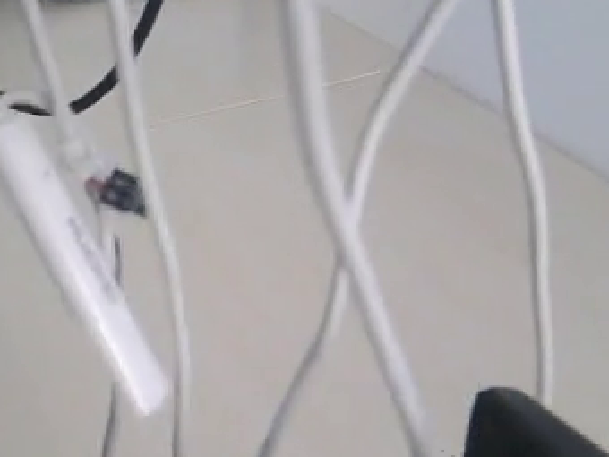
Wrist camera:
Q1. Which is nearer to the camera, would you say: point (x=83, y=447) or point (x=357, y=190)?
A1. Point (x=83, y=447)

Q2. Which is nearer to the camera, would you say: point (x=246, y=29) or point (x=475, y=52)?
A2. Point (x=475, y=52)

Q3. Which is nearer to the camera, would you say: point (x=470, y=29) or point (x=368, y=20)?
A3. Point (x=470, y=29)

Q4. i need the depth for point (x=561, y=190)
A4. About 77.7 cm

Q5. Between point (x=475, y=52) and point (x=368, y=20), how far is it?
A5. About 19.7 cm

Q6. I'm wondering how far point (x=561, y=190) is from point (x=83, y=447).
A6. About 46.0 cm

